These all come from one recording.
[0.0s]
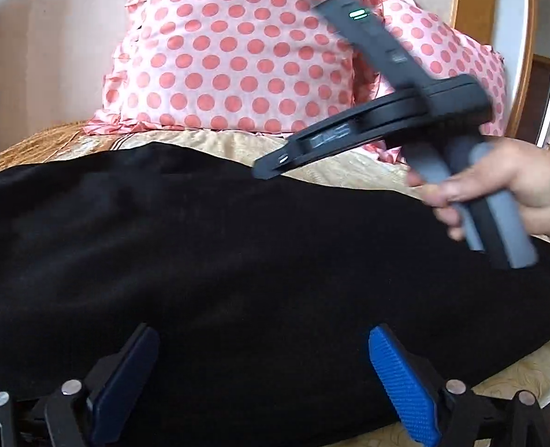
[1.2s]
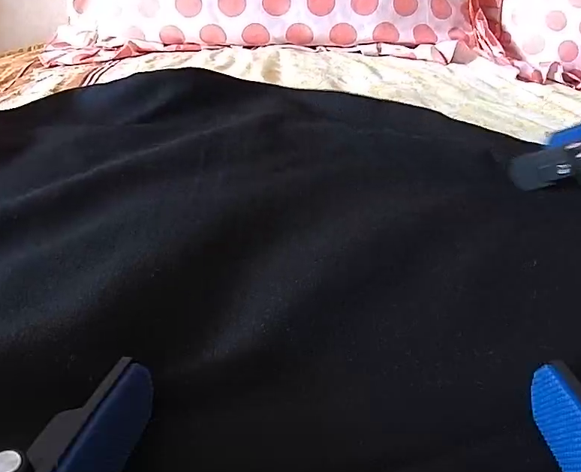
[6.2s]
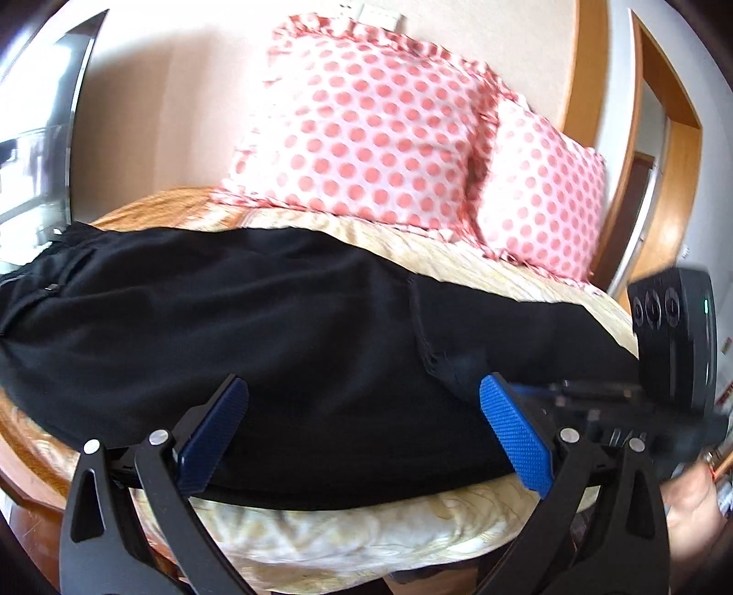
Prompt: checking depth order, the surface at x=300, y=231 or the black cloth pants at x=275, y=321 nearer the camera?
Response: The black cloth pants at x=275, y=321 is in front.

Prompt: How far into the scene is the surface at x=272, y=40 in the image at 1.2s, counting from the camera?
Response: Estimated at 44.4 centimeters.

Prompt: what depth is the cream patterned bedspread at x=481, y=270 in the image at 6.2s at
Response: Roughly 43.4 centimeters.

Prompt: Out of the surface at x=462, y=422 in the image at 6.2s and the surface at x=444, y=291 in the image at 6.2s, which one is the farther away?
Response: The surface at x=444, y=291 in the image at 6.2s, I'd say.

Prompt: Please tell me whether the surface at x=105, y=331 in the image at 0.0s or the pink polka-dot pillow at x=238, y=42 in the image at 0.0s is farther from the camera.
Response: I think the pink polka-dot pillow at x=238, y=42 in the image at 0.0s.

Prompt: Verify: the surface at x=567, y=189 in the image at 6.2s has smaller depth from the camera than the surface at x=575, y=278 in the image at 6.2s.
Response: yes

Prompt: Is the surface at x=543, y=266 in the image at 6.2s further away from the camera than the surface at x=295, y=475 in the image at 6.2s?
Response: yes

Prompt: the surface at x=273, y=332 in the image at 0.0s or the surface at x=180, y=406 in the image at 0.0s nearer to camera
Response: Looks like the surface at x=180, y=406 in the image at 0.0s.

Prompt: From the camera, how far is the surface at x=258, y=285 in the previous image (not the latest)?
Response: Looks like 14.1 centimeters.

